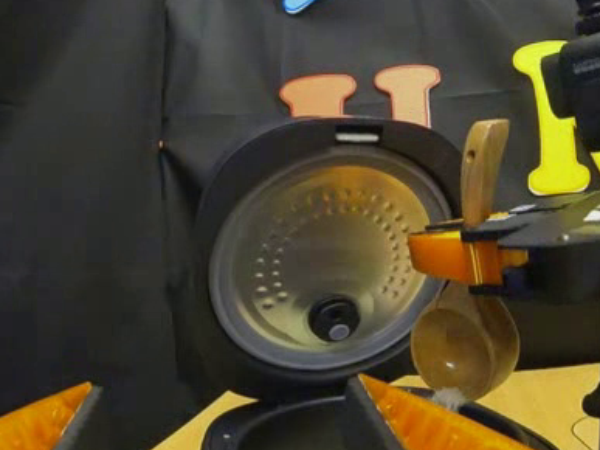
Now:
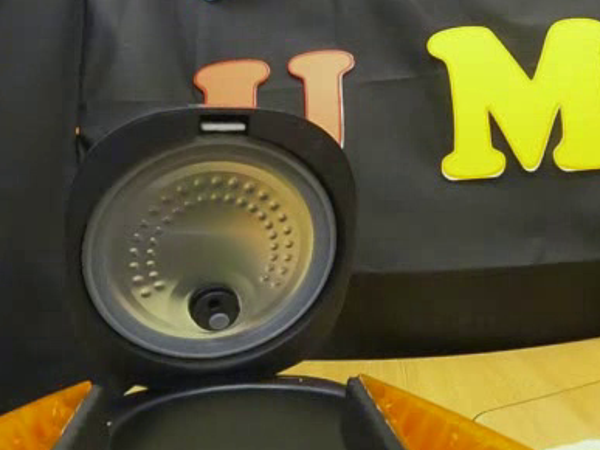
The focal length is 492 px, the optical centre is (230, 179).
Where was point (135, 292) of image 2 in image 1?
[257, 303]
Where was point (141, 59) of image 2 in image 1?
[225, 73]
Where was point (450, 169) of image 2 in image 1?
[537, 184]
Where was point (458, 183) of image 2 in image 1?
[545, 198]
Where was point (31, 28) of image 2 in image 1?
[114, 40]
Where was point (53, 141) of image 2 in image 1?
[137, 153]
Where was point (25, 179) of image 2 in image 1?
[109, 190]
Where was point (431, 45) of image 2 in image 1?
[516, 60]
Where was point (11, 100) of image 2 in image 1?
[96, 111]
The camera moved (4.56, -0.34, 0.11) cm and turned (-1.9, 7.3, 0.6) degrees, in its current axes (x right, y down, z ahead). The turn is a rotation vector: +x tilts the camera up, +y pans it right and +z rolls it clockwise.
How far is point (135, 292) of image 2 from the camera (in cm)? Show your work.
Match in image 1: (257, 303)
Lens distortion: too large to triangulate
Depth by eye ≈ 34.7 cm
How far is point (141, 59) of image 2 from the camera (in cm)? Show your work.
Match in image 1: (225, 73)
Lens distortion: too large to triangulate
Depth by eye ≈ 98.9 cm
